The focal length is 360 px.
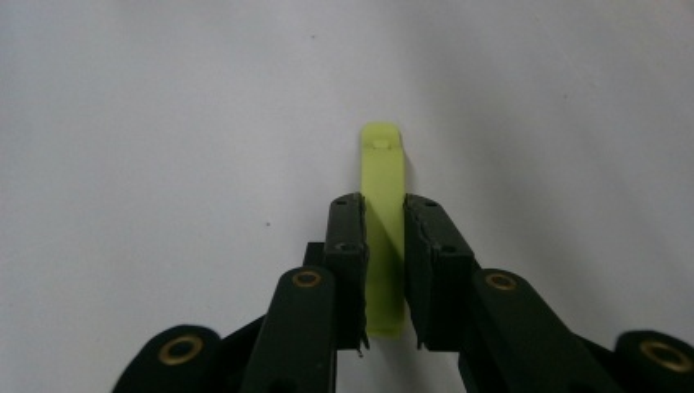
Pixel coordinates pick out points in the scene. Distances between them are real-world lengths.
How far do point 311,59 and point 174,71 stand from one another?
52 millimetres

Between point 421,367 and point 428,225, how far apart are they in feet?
0.168

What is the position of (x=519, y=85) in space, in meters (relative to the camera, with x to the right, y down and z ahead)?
(0.064, -0.041, 0.131)

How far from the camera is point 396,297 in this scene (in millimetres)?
84

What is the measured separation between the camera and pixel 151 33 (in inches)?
5.43

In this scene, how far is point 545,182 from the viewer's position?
0.120m

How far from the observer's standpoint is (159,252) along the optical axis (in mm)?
114

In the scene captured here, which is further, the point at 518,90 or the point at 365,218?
the point at 518,90

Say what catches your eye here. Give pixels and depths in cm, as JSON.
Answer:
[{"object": "small yellow-green plastic strip", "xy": [385, 238], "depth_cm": 8.7}]

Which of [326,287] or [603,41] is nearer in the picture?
[326,287]

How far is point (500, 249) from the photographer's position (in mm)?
113

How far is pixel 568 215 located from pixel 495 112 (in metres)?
0.043

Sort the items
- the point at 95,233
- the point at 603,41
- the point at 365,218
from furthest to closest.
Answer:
the point at 603,41
the point at 95,233
the point at 365,218

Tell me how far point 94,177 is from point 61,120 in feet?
0.090

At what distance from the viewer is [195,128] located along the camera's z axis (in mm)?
126

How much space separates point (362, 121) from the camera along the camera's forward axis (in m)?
0.127

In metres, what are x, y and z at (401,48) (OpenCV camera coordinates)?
(0.021, -0.057, 0.136)

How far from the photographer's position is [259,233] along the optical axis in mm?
115
